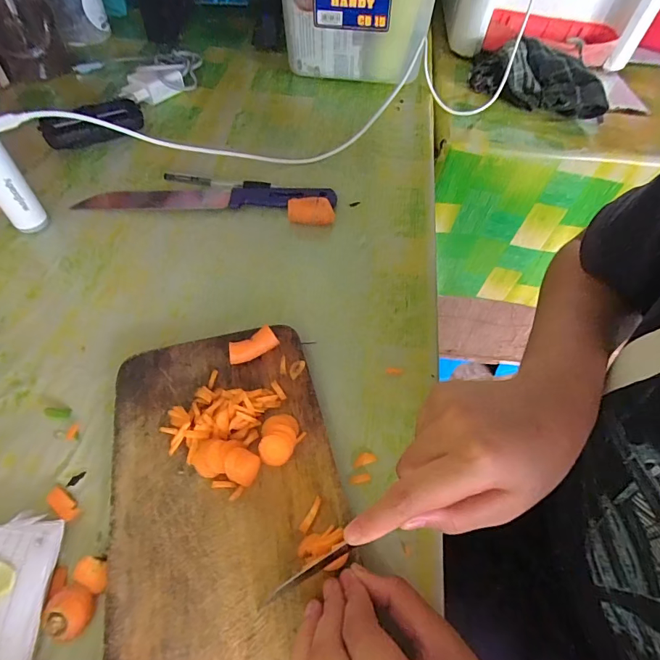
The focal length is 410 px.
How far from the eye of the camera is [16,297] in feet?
1.153

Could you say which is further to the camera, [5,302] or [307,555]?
[5,302]

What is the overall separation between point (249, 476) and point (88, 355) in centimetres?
17.1

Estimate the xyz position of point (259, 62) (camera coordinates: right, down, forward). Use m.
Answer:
(-0.110, -0.417, 0.622)

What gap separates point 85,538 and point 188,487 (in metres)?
0.065

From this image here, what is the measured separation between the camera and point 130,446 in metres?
0.270

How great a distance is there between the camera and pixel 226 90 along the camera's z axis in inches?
21.99

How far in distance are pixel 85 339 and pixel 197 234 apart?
5.60 inches

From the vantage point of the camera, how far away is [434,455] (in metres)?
0.216

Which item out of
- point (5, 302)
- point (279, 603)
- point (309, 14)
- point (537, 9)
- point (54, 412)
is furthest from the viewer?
point (537, 9)

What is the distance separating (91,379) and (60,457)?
0.058m

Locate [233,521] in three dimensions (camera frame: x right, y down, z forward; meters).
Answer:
(-0.057, 0.114, 0.250)

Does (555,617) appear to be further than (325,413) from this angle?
Yes

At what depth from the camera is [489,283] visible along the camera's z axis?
29.13 inches

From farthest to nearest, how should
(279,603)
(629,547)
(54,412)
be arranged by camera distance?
(54,412) > (629,547) > (279,603)

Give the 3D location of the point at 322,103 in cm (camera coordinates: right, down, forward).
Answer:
(-1.0, -30.5, 54.0)

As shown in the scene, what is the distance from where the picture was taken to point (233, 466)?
0.251 metres

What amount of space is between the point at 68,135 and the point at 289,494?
471 millimetres

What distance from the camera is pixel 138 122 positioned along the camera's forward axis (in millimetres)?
496

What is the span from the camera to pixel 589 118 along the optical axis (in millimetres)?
591

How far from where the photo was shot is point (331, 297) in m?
0.367

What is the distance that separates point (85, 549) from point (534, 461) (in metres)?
0.257
